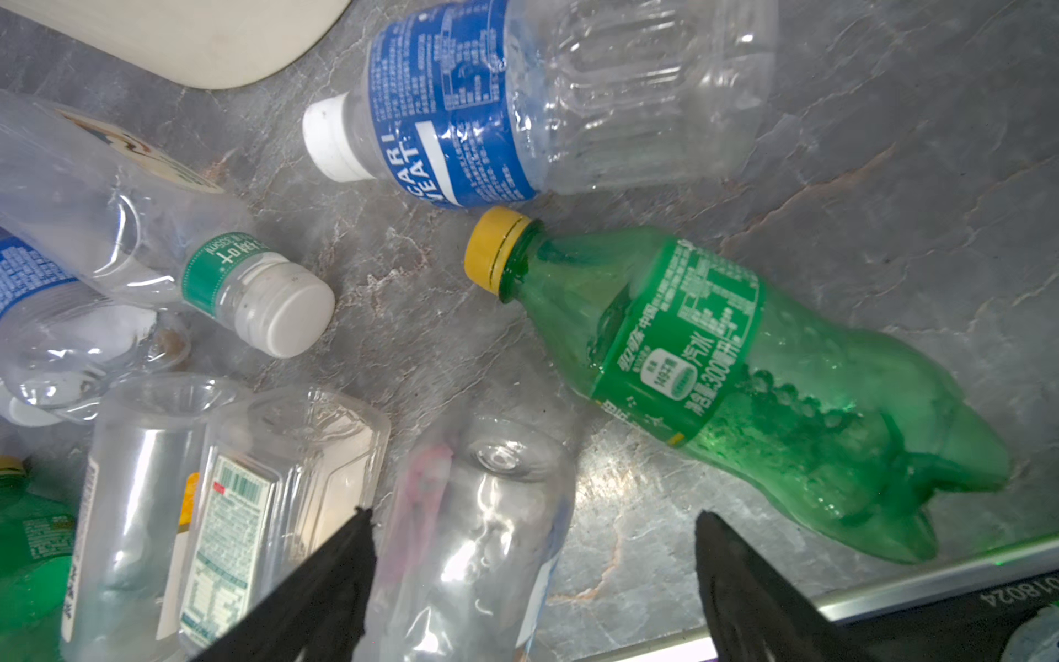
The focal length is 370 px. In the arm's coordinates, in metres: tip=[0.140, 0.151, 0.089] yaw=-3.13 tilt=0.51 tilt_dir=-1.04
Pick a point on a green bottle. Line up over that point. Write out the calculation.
Green bottle: at (811, 405)
Where the gripper would land: (577, 431)
Gap right in the image ≈ 0.071 m
Gap up in the image ≈ 0.028 m
Image right, in the arm's axes = (cos(yaw), sin(yaw)) = (cos(-3.13), sin(-3.13)) = (-1.000, -0.012)
Image up, in the arm's axes = (-sin(yaw), cos(yaw)) = (0.012, -1.000)
Move = gap right * image right + gap up * image up = 0.071 * (-1.000, -0.012) + 0.028 * (0.012, -1.000) = (-0.071, -0.029) m
Goal = tip + move = (0.140, 0.151) + (-0.071, -0.029) = (0.069, 0.122) m
Length of the move = sqrt((-0.071)^2 + (-0.029)^2) = 0.077 m
Lined up to begin with (within 0.02 m)? 0.077 >= 0.02, so no
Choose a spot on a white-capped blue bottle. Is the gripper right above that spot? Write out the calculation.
White-capped blue bottle: at (509, 100)
Where the gripper would land: (577, 431)
Gap right in the image ≈ -0.012 m
Gap up in the image ≈ 0.112 m
Image right, in the arm's axes = (cos(yaw), sin(yaw)) = (cos(-3.13), sin(-3.13)) = (-1.000, -0.012)
Image up, in the arm's axes = (-sin(yaw), cos(yaw)) = (0.012, -1.000)
Move = gap right * image right + gap up * image up = -0.012 * (-1.000, -0.012) + 0.112 * (0.012, -1.000) = (0.013, -0.112) m
Goal = tip + move = (0.140, 0.151) + (0.013, -0.112) = (0.153, 0.039) m
Length of the move = sqrt(0.013^2 + (-0.112)^2) = 0.113 m
Lined up (within 0.02 m)? 0.113 >= 0.02, so no
